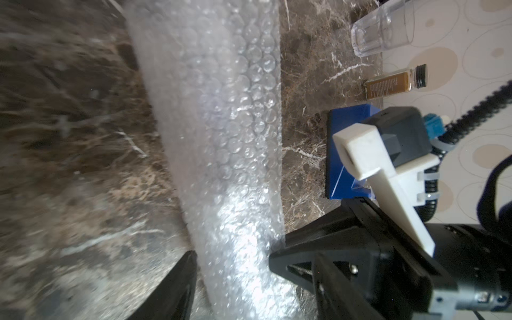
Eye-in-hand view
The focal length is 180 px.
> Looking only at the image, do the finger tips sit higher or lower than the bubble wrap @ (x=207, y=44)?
Lower.
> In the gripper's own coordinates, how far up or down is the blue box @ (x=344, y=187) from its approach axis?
88 mm down.
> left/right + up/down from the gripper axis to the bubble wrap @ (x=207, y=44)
27 mm left, then 97 mm up.
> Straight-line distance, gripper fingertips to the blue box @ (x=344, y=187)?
Roughly 259 mm.
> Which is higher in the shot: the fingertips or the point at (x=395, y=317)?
The fingertips.
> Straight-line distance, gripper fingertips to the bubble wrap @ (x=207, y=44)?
Roughly 116 mm.
